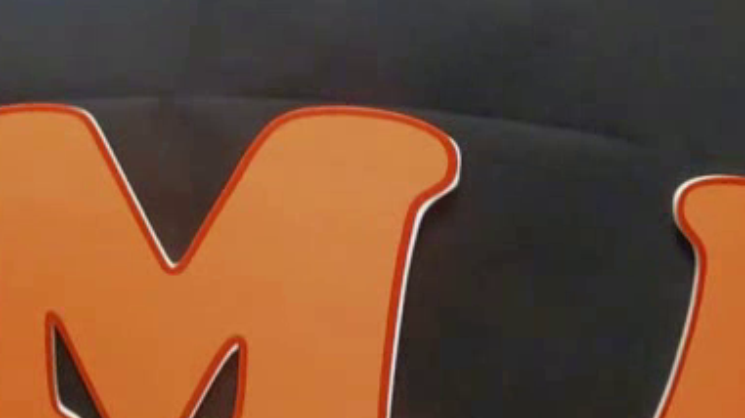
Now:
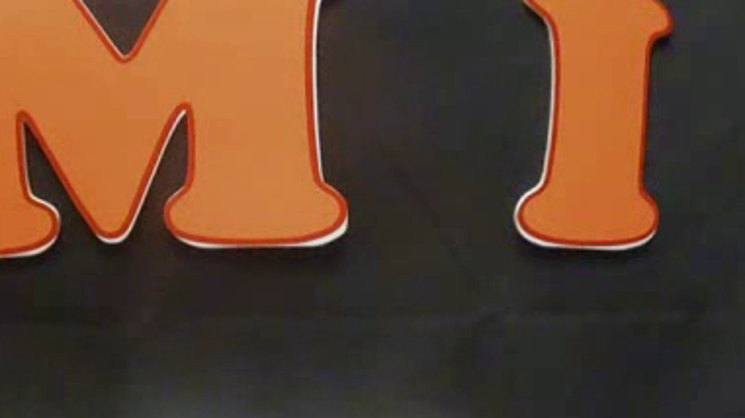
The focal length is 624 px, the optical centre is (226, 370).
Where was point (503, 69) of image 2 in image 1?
[630, 308]
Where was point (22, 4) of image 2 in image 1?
[56, 175]
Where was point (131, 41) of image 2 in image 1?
[182, 245]
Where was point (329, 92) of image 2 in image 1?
[415, 333]
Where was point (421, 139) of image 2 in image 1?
[514, 395]
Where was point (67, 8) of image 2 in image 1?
[108, 188]
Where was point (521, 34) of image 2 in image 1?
[662, 265]
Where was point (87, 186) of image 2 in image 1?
[120, 409]
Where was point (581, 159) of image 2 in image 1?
out of view
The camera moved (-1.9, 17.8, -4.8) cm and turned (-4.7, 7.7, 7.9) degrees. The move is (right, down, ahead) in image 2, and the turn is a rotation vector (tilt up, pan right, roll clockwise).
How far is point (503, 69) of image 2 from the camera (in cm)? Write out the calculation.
Match in image 1: (630, 308)
Lens distortion: too large to triangulate
Depth by eye ≈ 43.1 cm
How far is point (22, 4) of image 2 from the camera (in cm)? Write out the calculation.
Match in image 1: (56, 175)
Lens distortion: too large to triangulate
Depth by eye ≈ 41.1 cm
